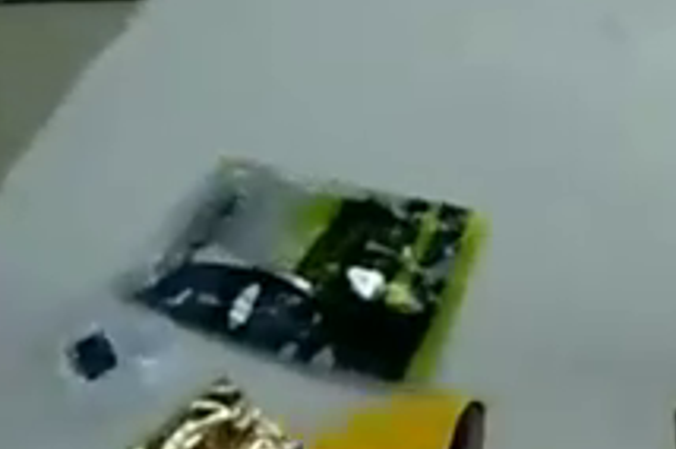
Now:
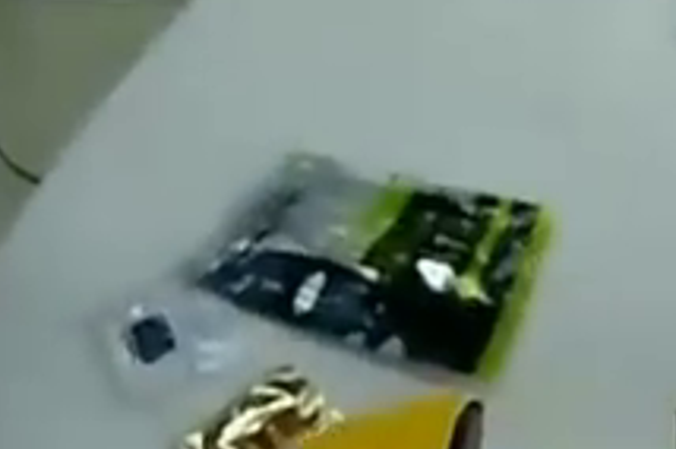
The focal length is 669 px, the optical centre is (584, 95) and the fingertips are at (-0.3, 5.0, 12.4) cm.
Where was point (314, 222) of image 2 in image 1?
[248, 233]
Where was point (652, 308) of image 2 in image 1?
[582, 309]
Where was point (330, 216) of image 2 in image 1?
[263, 226]
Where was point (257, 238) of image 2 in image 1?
[193, 250]
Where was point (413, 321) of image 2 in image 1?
[343, 331]
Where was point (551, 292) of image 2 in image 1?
[479, 297]
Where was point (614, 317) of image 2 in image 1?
[546, 320]
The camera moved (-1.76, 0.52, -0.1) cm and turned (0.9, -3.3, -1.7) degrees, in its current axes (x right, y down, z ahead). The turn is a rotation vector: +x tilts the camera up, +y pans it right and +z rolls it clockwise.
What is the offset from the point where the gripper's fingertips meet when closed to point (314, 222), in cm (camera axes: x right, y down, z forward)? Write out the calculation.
In image 1: (248, 233)
Lens distortion: too large to triangulate
Estimated depth ~ 31.7 cm
Right of the camera ~ -13.8 cm
Down from the camera ~ 6.5 cm
From the fingertips = (right, down, depth) - fingertips = (-13.8, 6.5, 31.7) - (-0.3, 5.0, 12.4) = (-13.5, 1.5, 19.3) cm
Would the fingertips close on that exact spot? no
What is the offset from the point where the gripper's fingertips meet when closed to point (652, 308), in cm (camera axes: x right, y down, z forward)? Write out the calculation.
In image 1: (582, 309)
Lens distortion: small
Corrected for the turn = (582, 309) rotated by (-0.9, 3.3, 1.7) degrees = (614, 321)
Parallax in x = 614 - 652 = -38 px
Pixels from centre = 614 - 584 = 30 px
Depth = (focal length * move right - pixels from centre * move ahead) / parallax = (669 * (-1.76) - 30 * (-0.1)) / (-38) = (-1177.44 - (-3)) / (-38) = -1174.44 / (-38) = 30.9 cm
Right of the camera ~ 3.3 cm
Down from the camera ~ 10.2 cm
From the fingertips = (right, down, depth) - fingertips = (3.3, 10.2, 30.9) - (-0.3, 5.0, 12.4) = (3.6, 5.2, 18.5) cm
Would the fingertips close on that exact spot? no
